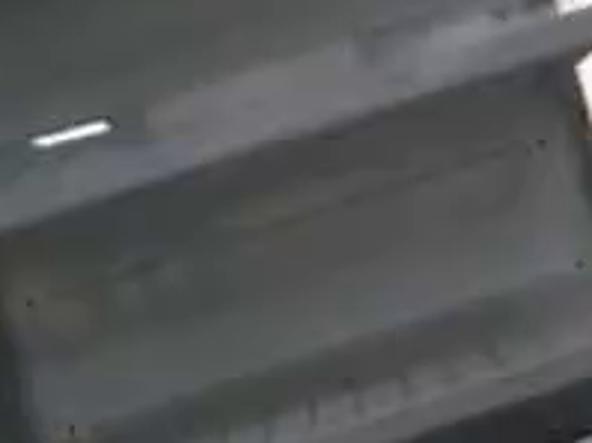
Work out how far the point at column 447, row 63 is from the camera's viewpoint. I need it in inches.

42 in

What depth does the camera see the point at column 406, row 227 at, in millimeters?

1432 mm

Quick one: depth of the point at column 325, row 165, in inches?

56 in

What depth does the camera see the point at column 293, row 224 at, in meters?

1.43 m

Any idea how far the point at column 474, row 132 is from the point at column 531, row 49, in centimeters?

36 cm

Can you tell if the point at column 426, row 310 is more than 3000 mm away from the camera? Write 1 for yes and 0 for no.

0

